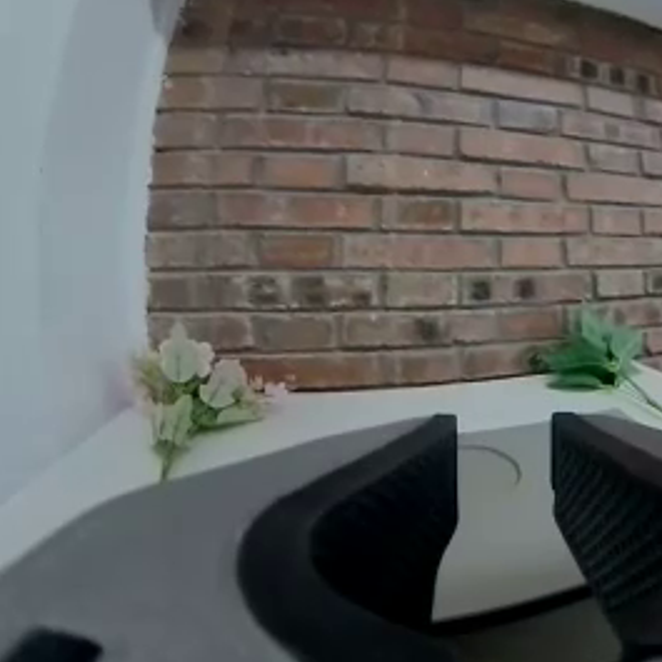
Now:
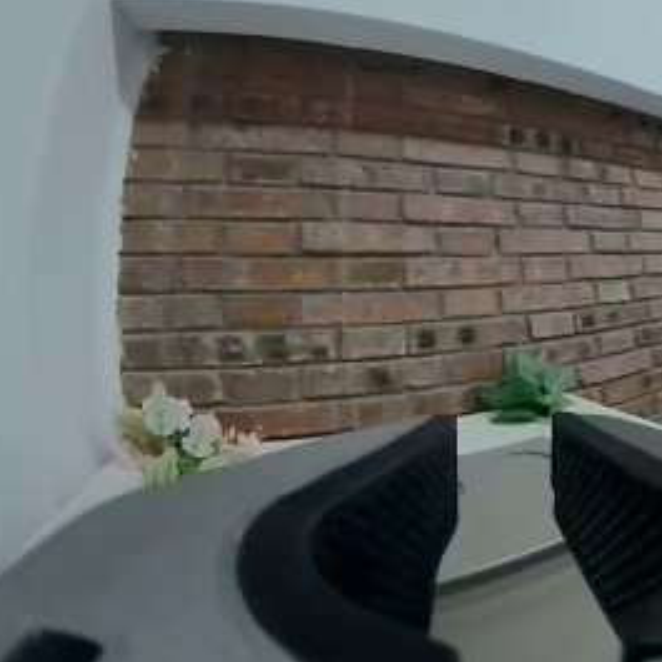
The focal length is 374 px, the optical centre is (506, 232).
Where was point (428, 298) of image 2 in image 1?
[484, 244]
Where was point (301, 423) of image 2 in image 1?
[337, 374]
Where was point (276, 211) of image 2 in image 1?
[318, 141]
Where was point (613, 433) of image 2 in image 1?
on the gripper
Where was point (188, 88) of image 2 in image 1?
[227, 13]
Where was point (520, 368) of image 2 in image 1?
[584, 328]
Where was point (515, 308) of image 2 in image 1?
[581, 261]
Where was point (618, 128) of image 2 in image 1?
out of view
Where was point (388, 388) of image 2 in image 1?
[435, 341]
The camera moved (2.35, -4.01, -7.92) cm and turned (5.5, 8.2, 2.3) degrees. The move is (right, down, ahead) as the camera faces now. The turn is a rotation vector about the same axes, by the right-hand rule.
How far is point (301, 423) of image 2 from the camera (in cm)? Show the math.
Same point in image 1: (337, 374)
Lens distortion: too large to triangulate
Estimated depth ≈ 52.2 cm
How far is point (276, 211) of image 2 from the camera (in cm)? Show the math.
Same point in image 1: (318, 141)
Lens distortion: too large to triangulate
Estimated depth ≈ 56.2 cm
